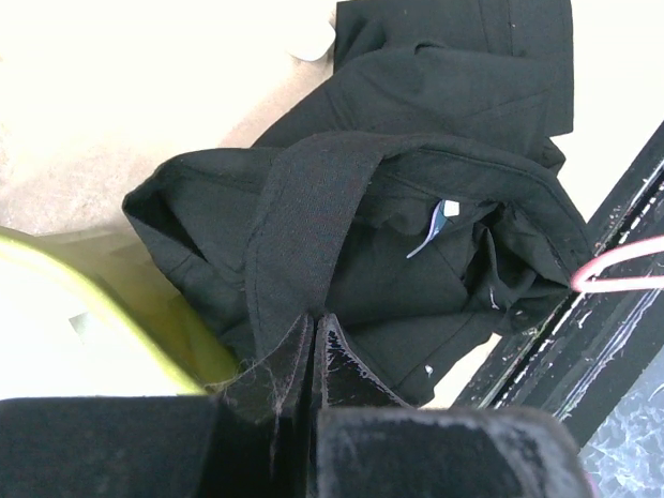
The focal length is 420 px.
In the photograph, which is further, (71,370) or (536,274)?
(536,274)

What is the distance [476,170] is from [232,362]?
7.32 inches

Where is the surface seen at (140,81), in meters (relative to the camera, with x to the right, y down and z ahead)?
(-0.139, -0.121, 0.303)

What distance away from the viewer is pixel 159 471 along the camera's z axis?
30 mm

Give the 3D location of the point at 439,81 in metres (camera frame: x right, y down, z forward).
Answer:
(0.067, -0.103, 0.256)

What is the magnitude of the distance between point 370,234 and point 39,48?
262 mm

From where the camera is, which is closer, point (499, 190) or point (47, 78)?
point (499, 190)

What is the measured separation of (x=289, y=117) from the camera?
0.26 metres

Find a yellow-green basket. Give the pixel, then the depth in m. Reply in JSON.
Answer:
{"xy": [122, 326], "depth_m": 0.163}

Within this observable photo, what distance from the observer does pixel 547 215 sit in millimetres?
289

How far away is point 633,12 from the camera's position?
0.36m

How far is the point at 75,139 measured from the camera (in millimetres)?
302

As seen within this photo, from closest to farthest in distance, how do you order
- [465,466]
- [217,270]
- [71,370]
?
[465,466] < [71,370] < [217,270]

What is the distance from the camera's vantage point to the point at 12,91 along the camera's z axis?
0.956ft

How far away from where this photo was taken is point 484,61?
0.26m

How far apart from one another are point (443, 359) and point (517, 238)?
0.339 ft

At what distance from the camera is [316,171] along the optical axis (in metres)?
0.16

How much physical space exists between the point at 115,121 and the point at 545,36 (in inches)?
13.51
